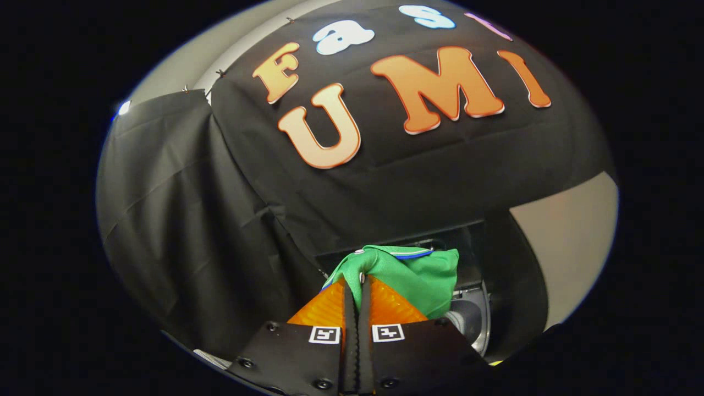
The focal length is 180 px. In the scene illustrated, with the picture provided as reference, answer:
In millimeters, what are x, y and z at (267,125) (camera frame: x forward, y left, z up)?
(667, 414, 395)

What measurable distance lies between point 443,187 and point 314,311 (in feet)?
1.958

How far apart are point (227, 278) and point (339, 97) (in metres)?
0.955

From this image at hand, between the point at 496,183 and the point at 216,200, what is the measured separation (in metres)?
1.163

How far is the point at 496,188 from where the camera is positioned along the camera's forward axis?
1.612ft

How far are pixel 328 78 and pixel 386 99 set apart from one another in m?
0.241

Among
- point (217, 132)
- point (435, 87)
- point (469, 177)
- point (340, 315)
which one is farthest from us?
point (217, 132)

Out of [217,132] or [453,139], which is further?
[217,132]

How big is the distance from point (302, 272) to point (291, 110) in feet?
2.908

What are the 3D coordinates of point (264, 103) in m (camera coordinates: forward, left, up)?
(0.605, 0.423, 0.512)

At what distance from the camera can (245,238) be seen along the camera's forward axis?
682 millimetres

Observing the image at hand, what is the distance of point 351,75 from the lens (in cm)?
45.8

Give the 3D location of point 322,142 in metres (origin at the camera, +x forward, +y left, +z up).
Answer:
(0.630, 0.133, 0.252)

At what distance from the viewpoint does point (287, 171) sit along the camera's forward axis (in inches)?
29.78

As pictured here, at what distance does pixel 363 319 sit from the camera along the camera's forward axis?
8.1 centimetres

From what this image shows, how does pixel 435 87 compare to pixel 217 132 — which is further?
pixel 217 132

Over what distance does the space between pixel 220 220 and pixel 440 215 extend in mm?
937

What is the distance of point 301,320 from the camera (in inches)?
2.98

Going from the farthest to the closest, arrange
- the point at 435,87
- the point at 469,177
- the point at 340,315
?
the point at 469,177, the point at 435,87, the point at 340,315

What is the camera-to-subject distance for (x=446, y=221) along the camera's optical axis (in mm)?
623

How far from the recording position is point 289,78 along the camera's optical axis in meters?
0.513

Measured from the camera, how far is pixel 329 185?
2.348 ft
